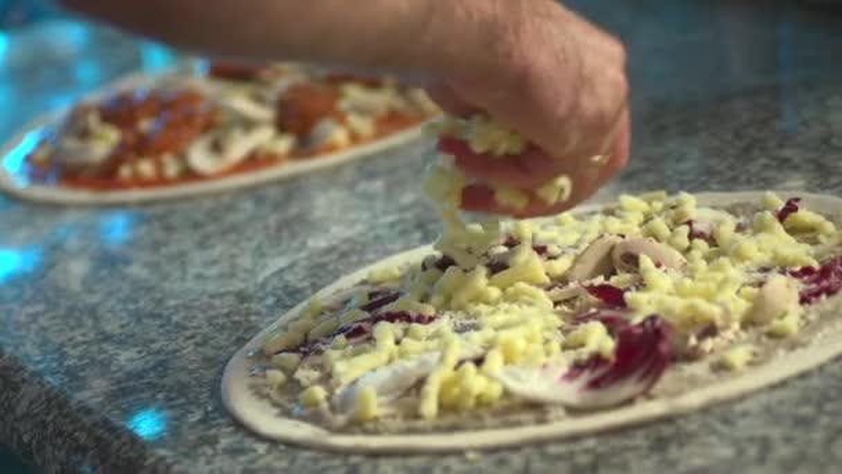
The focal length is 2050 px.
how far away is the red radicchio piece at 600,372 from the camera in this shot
0.843m
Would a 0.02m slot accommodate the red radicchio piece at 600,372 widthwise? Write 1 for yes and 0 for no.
0
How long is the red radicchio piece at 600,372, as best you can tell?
0.067m
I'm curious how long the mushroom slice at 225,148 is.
0.061m
